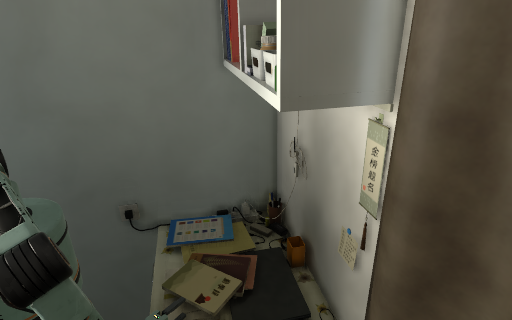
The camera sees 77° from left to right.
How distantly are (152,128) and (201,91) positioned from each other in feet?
0.873

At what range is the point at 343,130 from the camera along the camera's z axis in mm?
868

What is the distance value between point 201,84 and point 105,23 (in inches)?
16.41

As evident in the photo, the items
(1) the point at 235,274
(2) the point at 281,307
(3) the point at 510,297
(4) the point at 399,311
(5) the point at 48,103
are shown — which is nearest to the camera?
(3) the point at 510,297

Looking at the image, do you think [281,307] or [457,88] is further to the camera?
[281,307]

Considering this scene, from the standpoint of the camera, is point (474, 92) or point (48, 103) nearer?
point (474, 92)

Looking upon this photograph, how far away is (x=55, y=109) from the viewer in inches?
50.55

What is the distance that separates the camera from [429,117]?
1.299ft

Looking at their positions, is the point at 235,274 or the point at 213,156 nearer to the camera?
the point at 235,274

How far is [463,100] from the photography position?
369mm

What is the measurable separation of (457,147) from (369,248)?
474mm

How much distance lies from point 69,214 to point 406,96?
4.928 ft

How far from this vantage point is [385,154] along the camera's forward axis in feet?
2.266

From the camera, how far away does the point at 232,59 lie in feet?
3.888

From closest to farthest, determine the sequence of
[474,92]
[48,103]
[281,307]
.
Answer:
[474,92]
[281,307]
[48,103]

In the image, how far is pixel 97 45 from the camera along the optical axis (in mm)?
1233

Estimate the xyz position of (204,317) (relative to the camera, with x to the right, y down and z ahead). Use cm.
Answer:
(-16.6, 50.8, 103.9)

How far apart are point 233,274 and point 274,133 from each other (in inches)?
26.43

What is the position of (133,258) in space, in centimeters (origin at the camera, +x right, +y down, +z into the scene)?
(-61.3, 49.3, 161.2)

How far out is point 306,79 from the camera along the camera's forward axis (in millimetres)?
590

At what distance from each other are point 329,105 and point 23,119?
1.246 m

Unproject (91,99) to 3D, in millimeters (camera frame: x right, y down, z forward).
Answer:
(-663, -244, 1299)

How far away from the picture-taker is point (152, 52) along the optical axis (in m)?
1.284
